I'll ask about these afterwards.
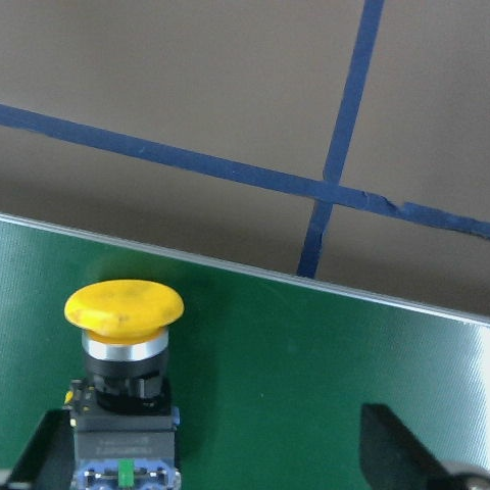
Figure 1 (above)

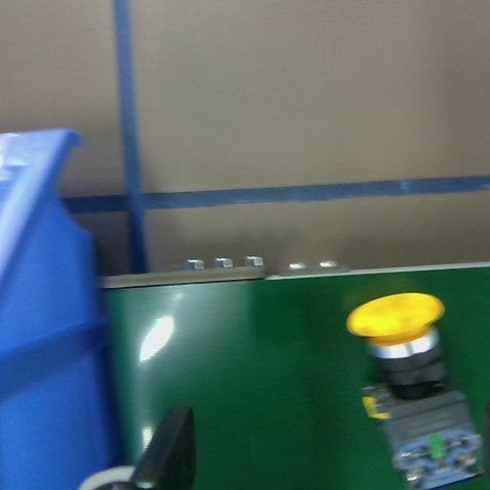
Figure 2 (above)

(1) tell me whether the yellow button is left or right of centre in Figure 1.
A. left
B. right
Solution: A.
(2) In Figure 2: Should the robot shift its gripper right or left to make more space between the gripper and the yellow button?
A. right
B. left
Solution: B.
